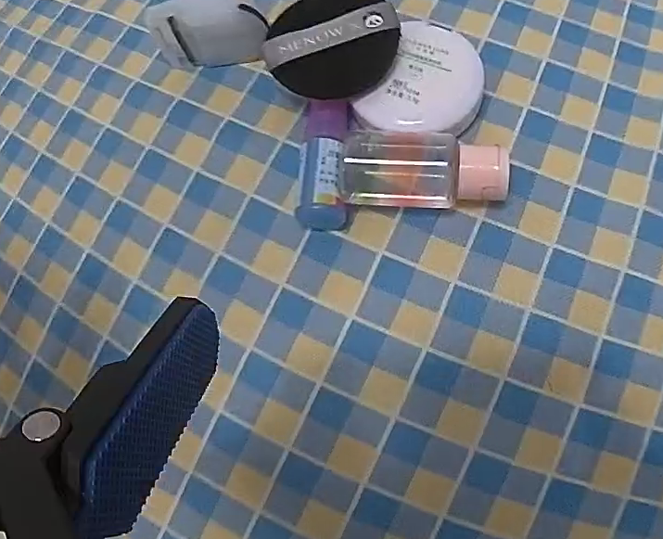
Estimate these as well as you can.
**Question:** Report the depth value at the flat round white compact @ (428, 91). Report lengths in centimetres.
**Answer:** Approximately 21.2 centimetres.

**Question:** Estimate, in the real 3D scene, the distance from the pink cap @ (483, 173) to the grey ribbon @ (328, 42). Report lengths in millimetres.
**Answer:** Just about 79 millimetres.

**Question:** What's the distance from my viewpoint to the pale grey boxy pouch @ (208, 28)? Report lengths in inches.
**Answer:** Somewhere near 8.8 inches.

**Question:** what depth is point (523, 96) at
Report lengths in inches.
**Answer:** Depth: 8.7 inches.

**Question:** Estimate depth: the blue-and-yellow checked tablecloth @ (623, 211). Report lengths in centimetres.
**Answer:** Depth: 20.1 centimetres.

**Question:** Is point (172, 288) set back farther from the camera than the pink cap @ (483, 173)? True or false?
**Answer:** True.

